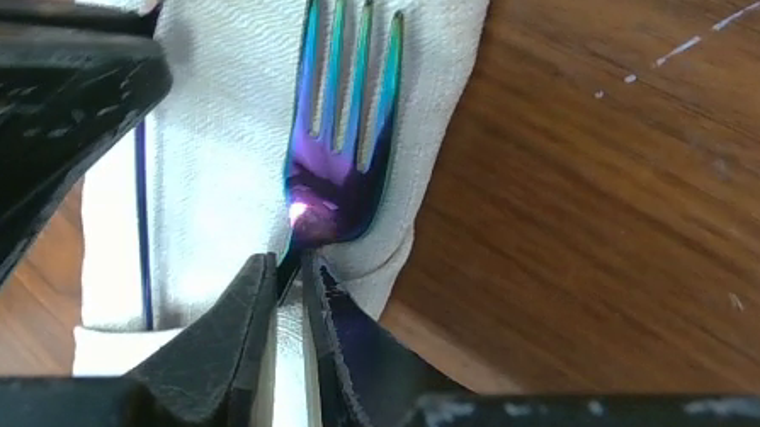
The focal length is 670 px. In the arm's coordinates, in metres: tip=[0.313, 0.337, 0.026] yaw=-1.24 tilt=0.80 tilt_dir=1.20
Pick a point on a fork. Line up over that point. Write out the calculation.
Fork: at (334, 186)
Going straight down, the gripper lands at: (289, 268)
Error right in the picture ~ 0.013 m
Error up in the picture ~ 0.024 m
Picture right, in the arm's axes = (cos(yaw), sin(yaw)) = (cos(-1.24), sin(-1.24)) = (0.325, -0.946)
Picture up, in the arm's axes = (-sin(yaw), cos(yaw)) = (0.946, 0.325)
Move = error right * picture right + error up * picture up = 0.013 * (0.325, -0.946) + 0.024 * (0.946, 0.325) = (0.027, -0.004) m
New position = tip + move = (0.313, 0.337) + (0.027, -0.004) = (0.340, 0.333) m
Distance to move = sqrt(0.027**2 + (-0.004)**2) = 0.027 m
Already lined up (within 0.02 m)? 0.027 >= 0.02, so no
